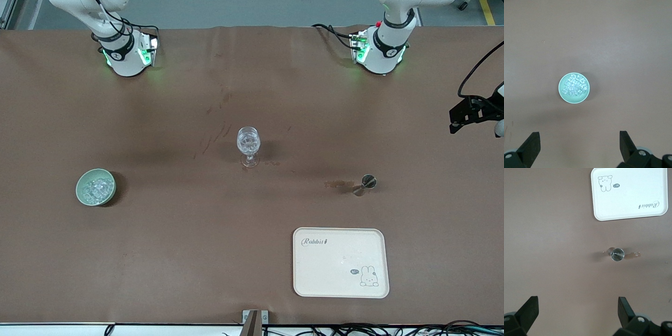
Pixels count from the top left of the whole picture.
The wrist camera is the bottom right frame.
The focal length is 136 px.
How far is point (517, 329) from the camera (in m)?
0.09
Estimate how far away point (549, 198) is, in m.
0.58
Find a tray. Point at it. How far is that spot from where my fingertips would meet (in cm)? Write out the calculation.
Where the fingertips would meet: at (578, 304), depth ≈ 16.4 cm
Tray: at (629, 206), depth ≈ 57.3 cm
Forward = object depth − fingertip depth = 57.3 − 16.4 = 40.9 cm
Right of the fingertips ≈ 19.2 cm
Down from the fingertips ≈ -26.1 cm
Distance = √(forward² + right² + down²) = √(40.9² + 19.2² + (-26.1)²) = 52.2 cm
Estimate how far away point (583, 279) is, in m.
0.61
